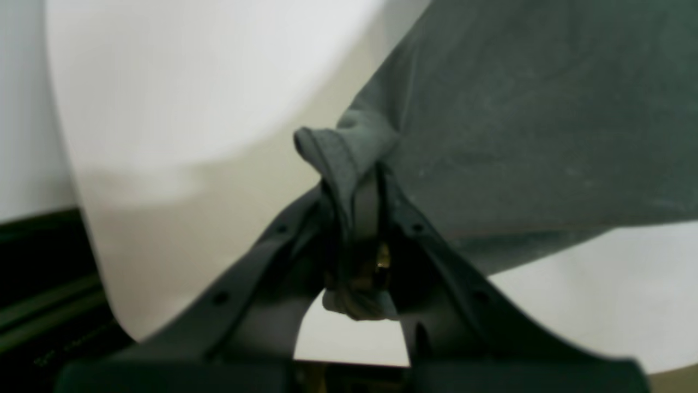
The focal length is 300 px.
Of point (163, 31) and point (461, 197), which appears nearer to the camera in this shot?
point (461, 197)

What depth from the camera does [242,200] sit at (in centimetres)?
22.2

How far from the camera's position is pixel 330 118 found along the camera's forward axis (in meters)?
0.188

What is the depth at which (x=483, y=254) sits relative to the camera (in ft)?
0.504

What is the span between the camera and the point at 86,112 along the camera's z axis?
271 mm

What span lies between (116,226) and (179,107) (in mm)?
142

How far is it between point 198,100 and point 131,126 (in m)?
0.081

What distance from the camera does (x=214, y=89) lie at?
216mm

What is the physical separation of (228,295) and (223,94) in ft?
0.627

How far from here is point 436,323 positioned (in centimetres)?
7.1

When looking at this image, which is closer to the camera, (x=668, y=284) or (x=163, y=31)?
(x=668, y=284)

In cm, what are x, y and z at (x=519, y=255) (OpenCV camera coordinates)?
(8.5, 2.9, 15.2)

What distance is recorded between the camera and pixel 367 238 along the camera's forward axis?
0.094 metres

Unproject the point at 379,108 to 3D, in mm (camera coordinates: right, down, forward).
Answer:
(12, -44, 142)

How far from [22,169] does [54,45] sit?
0.513 ft

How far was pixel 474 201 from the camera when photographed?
14.8 centimetres

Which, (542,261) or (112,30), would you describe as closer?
(542,261)

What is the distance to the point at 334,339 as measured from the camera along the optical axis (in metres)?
0.213

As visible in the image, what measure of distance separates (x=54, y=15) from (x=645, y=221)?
1.560 feet

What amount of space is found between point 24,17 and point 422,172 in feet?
1.405

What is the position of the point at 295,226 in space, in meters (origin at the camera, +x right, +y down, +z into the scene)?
(-0.018, 0.008, 0.087)
